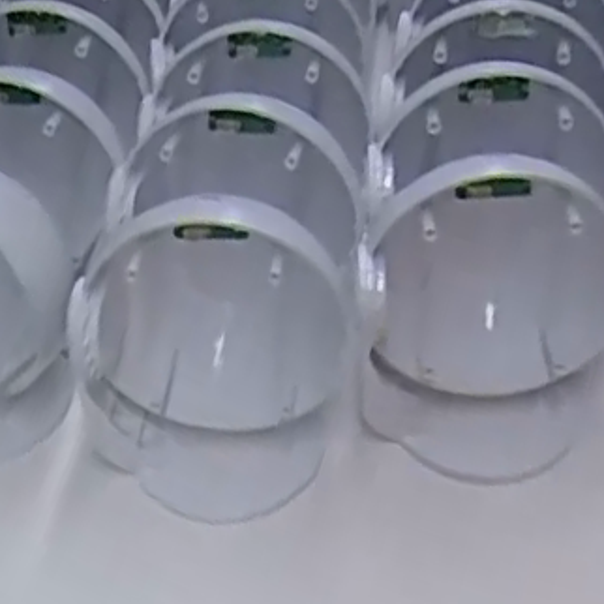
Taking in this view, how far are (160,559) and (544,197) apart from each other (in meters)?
0.216

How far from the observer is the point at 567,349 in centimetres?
47.8

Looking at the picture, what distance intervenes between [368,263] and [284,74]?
0.129m

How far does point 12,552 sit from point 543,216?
261 millimetres

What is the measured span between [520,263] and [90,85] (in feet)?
0.763

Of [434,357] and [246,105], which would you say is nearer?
[246,105]

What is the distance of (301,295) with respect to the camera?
481 millimetres

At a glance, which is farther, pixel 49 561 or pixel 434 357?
pixel 434 357

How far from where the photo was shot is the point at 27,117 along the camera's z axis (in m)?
0.510

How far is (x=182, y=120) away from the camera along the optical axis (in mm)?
482

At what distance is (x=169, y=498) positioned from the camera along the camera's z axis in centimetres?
46.5

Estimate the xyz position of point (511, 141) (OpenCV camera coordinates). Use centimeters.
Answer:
(9.0, -6.9, 48.3)

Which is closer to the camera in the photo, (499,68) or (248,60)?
(499,68)

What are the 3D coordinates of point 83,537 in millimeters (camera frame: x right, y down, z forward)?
(-92, 99, 457)

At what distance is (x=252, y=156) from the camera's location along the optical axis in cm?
48.5

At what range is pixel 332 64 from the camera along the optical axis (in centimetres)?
51.3

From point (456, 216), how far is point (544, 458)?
0.110 m

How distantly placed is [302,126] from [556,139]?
109mm

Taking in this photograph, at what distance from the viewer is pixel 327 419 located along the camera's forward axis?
48.2 centimetres

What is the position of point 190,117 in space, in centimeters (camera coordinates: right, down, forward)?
(-4.9, -8.1, 47.9)

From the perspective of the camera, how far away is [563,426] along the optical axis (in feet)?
1.589
